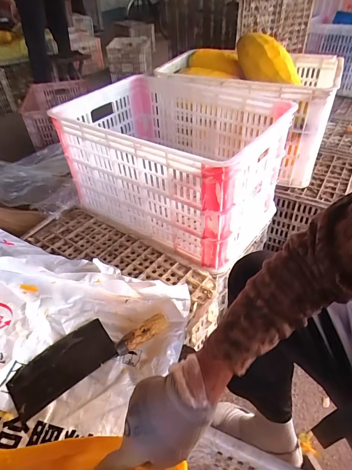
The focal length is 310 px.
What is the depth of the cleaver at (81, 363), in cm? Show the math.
Edges: (15, 411), (161, 313)
Physical size ≈ 30.2 cm
Size in the image = sqrt((161 - 15)^2 + (411 - 313)^2) = 176 px
Distance from the camera = focal length * physical size / size in the image = 310 * 30.2 / 176 = 53.2 cm
